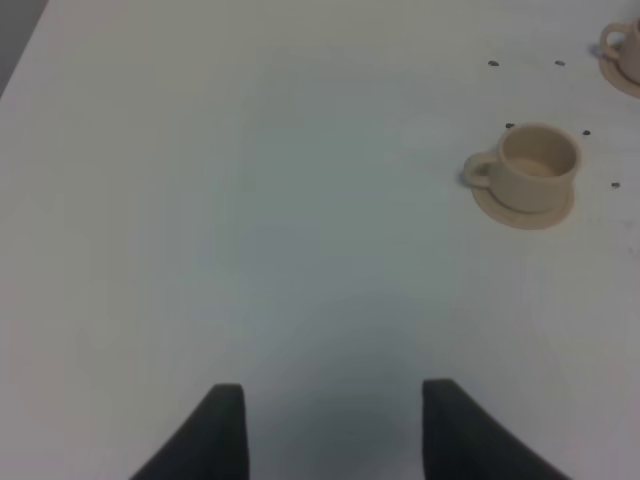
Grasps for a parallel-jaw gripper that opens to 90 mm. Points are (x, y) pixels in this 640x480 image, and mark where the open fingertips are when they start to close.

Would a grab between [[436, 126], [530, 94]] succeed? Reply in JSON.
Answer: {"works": false, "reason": "misses"}

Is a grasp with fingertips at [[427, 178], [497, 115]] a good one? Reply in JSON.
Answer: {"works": false, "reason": "misses"}

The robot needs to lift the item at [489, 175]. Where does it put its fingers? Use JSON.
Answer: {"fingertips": [[480, 146], [581, 217]]}

